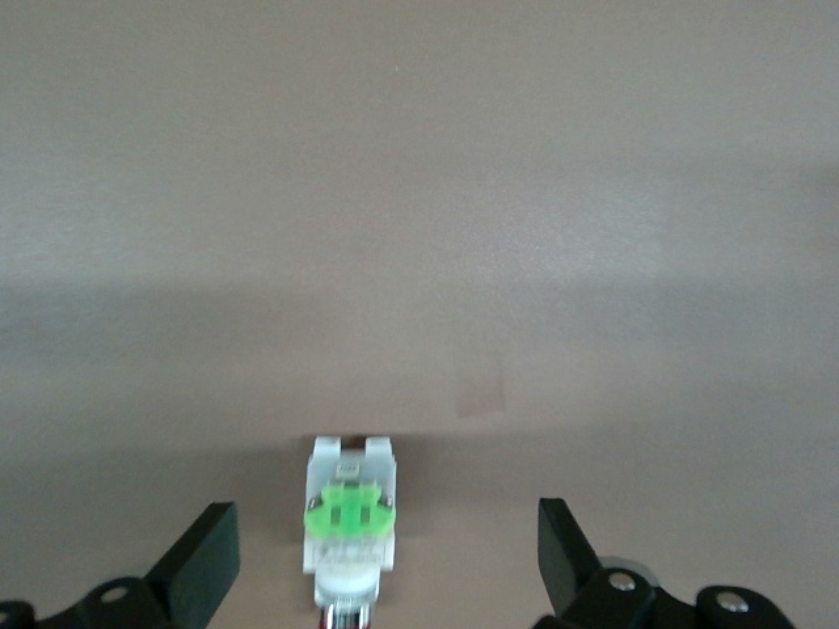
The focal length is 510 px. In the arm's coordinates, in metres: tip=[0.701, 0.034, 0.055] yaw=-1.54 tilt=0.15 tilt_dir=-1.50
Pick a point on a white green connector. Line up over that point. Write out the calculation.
White green connector: at (346, 523)
Going straight down, the gripper lands at: (380, 456)
Offset right in the picture: about -0.015 m
Offset up in the picture: about -0.024 m
Picture right, in the arm's axes = (cos(yaw), sin(yaw)) = (cos(-1.54), sin(-1.54)) = (0.031, -1.000)
Picture up, in the arm's axes = (-sin(yaw), cos(yaw)) = (1.000, 0.031)
Move = offset right * picture right + offset up * picture up = -0.015 * (0.031, -1.000) + (-0.024) * (1.000, 0.031) = (-0.024, 0.014) m
New position = tip + move = (0.701, 0.034) + (-0.024, 0.014) = (0.677, 0.048) m
Length of the move = sqrt((-0.024)^2 + 0.014^2) = 0.028 m
Lined up before moving (within 0.02 m)? 0.028 >= 0.02, so no
